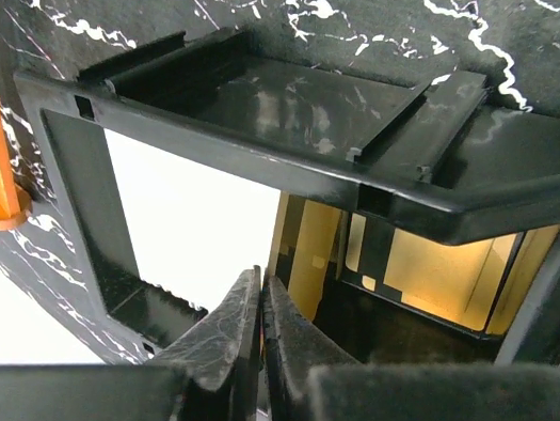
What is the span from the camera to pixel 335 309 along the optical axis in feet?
0.647

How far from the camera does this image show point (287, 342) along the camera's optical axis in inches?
3.32

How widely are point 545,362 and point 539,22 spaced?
0.098 m

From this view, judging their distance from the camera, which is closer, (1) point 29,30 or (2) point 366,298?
(2) point 366,298

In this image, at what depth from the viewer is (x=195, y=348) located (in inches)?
3.20

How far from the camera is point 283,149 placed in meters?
0.103

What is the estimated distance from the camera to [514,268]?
0.154 metres

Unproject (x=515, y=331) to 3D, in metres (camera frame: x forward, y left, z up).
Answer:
(0.133, -0.068, -0.035)

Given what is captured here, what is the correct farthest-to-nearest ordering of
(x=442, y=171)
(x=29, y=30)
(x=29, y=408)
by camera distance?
1. (x=29, y=30)
2. (x=442, y=171)
3. (x=29, y=408)

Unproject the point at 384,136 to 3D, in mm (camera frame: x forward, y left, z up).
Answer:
(108, -24, 17)

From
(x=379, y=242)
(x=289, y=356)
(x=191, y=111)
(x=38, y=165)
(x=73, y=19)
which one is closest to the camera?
(x=289, y=356)

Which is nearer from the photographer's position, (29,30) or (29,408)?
(29,408)

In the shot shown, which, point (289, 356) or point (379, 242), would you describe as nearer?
point (289, 356)

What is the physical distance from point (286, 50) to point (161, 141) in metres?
0.078

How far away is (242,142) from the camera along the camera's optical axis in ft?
0.349

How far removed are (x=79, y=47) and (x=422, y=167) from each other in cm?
21.6

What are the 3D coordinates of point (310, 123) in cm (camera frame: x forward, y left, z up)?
(12.7, -0.8, 2.4)

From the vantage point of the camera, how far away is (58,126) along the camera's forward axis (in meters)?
0.156

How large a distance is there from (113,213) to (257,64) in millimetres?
85

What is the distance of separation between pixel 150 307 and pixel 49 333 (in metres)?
0.397

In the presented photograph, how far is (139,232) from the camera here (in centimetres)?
19.8

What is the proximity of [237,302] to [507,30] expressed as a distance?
0.358 feet

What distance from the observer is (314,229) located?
0.164 m
